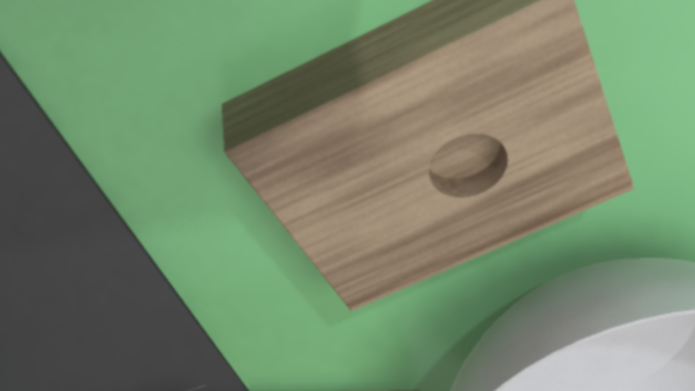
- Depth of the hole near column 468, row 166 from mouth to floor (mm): 6 mm
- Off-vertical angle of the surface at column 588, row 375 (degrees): 90°
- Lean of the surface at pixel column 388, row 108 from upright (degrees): 90°
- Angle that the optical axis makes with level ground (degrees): 49°
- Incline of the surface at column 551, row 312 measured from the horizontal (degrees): 70°
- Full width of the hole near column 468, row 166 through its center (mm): 15 mm
